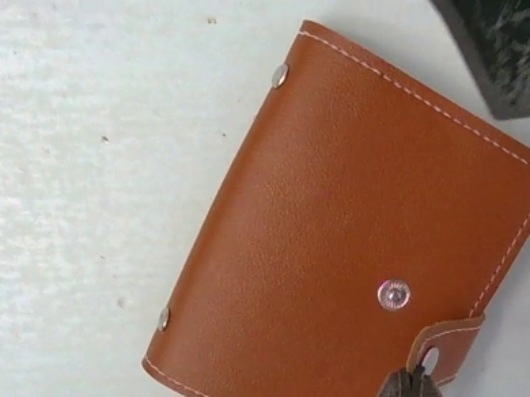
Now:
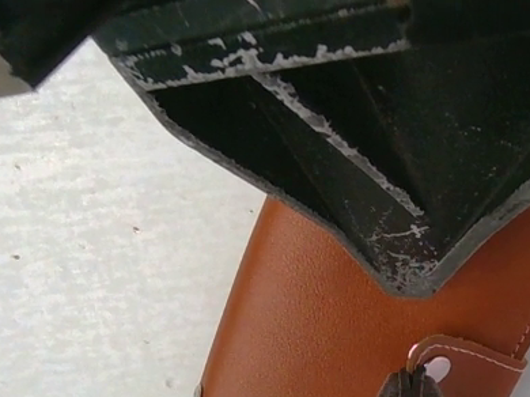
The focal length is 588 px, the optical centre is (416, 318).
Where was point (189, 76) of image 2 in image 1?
moved
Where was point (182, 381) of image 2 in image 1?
[135, 301]
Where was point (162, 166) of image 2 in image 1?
[139, 79]
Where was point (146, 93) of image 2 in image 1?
moved
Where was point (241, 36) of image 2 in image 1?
moved
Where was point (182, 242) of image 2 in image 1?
[151, 158]
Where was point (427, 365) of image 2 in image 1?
moved
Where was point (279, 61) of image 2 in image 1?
moved
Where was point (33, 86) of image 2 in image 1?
moved
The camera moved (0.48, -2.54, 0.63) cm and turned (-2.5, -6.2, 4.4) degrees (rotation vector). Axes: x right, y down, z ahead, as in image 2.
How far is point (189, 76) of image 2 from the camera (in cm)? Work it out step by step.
Same point in image 1: it moved, so can't triangulate
Depth by eye ≈ 7.3 cm
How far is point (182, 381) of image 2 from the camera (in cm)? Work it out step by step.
Same point in image 1: (135, 301)
Lens distortion: small
With the camera's turn undone = (135, 301) rotated by (2.5, 6.2, -4.4) degrees = (208, 295)
Shift in y = 295 − 381 = -86 px
Pixels from centre = 295 − 318 = -23 px
Depth = (focal length × move down − pixels from centre × move ahead) ÷ shift = (588 × (-2.54) − (-23) × 0.63) ÷ (-86) = (-1493.52 − (-14.49)) ÷ (-86) = -1479.03 ÷ (-86) = 17.2 cm
